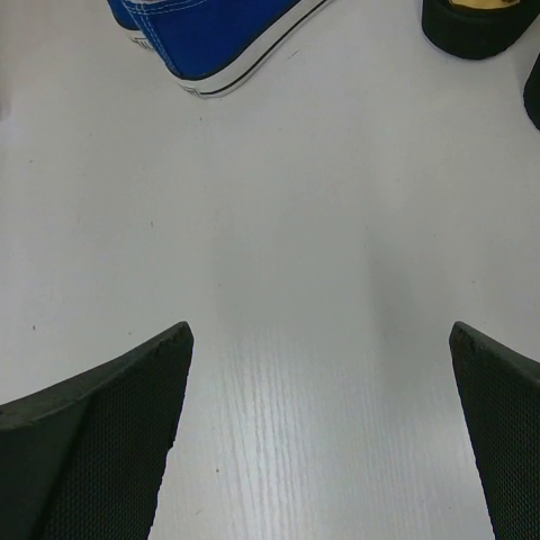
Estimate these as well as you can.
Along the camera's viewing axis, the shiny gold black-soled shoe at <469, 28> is 270 millimetres out.
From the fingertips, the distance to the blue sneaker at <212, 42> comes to 238 millimetres.
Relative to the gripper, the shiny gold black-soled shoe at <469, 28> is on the right.
